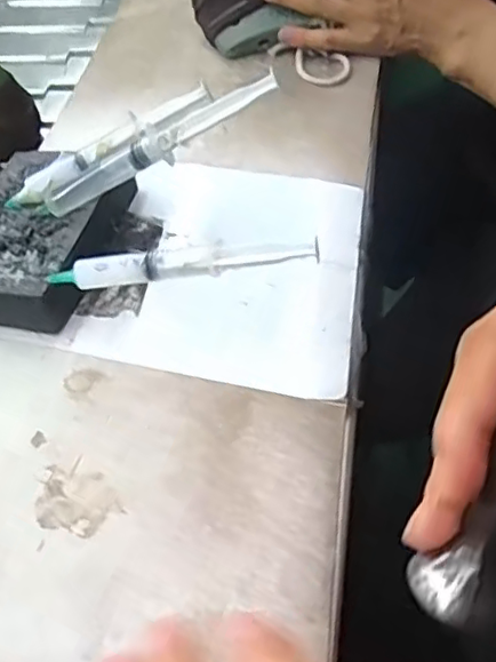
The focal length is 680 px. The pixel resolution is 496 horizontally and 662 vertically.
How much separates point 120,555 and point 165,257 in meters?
0.149

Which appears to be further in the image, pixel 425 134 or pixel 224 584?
pixel 425 134

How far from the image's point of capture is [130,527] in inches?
12.74

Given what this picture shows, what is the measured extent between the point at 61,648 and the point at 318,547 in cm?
11.8

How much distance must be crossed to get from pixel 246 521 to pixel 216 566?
24mm

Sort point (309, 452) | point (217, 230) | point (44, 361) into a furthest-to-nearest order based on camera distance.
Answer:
point (217, 230) → point (44, 361) → point (309, 452)

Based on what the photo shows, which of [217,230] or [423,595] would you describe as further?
[217,230]

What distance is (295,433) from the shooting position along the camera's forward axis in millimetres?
350

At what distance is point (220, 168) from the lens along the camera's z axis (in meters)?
0.483

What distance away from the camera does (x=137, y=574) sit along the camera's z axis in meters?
0.310

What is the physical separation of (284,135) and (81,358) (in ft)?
0.759

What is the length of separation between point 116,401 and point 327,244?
0.542 ft

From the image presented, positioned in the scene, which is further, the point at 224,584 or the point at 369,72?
the point at 369,72

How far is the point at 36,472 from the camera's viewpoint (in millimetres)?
342

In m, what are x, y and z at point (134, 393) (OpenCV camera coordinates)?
(-0.062, 0.034, 0.369)

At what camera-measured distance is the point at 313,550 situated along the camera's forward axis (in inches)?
12.36

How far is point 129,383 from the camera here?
0.373 m

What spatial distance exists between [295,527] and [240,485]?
0.107 ft

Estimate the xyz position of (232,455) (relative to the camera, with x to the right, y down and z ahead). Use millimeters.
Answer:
(-8, 62, 342)

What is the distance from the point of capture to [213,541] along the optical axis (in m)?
0.318

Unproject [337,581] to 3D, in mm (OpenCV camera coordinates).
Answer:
(39, 110, 310)

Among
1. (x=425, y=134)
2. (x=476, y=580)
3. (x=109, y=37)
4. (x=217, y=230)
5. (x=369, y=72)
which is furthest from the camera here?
(x=425, y=134)

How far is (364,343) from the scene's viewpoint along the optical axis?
38.9 cm
